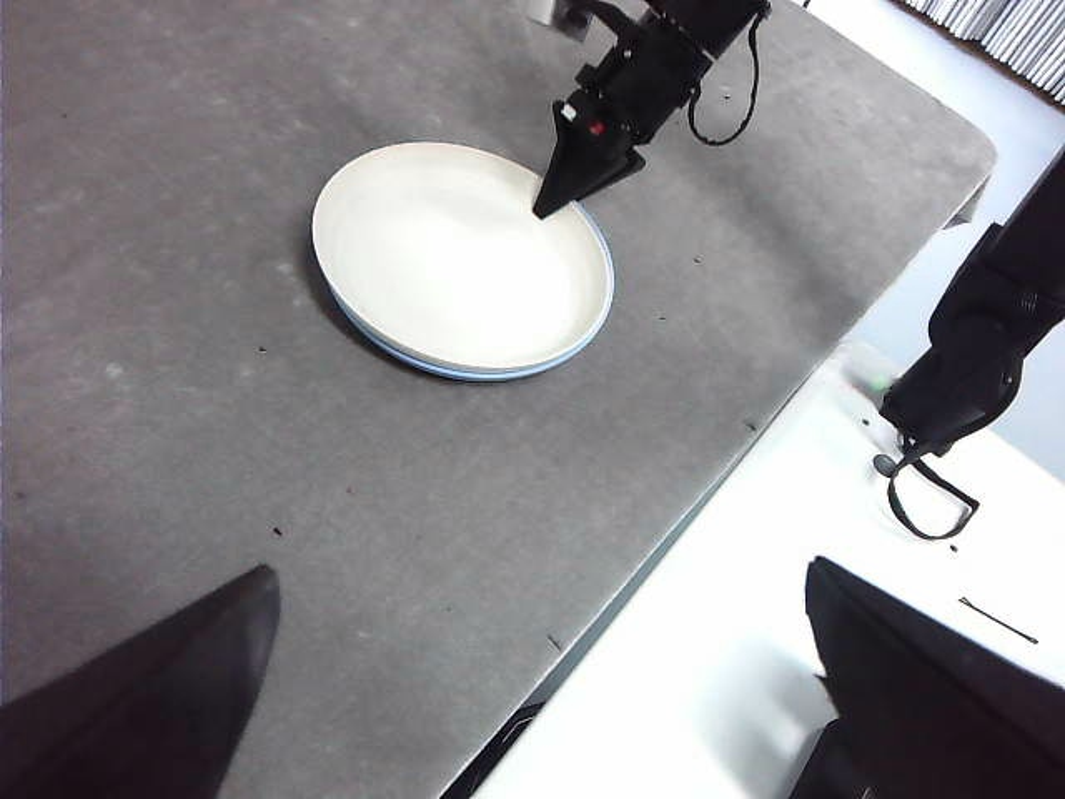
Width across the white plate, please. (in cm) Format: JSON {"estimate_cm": 20.7}
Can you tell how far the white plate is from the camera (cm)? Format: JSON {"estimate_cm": 54.2}
